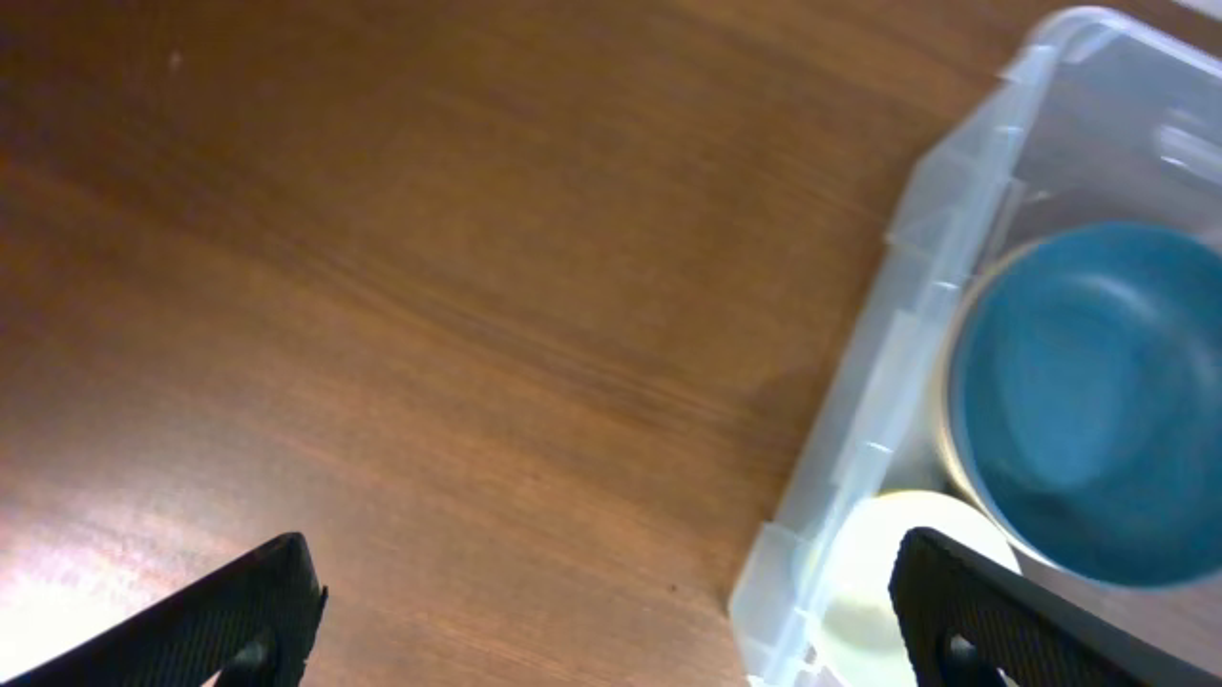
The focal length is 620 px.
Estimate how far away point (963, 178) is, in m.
0.354
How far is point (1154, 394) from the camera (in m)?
0.378
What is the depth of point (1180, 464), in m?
0.367
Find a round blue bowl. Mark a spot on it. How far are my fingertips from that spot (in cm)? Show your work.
Where the fingertips would meet: at (607, 564), depth ≈ 9.5 cm
Round blue bowl: at (1083, 365), depth ≈ 39.0 cm
Forward = object depth − fingertip depth = 39.0 − 9.5 = 29.5 cm
Right of the fingertips ≈ 29.9 cm
Down from the fingertips ≈ -2.1 cm
Distance = √(forward² + right² + down²) = √(29.5² + 29.9² + (-2.1)²) = 42.1 cm
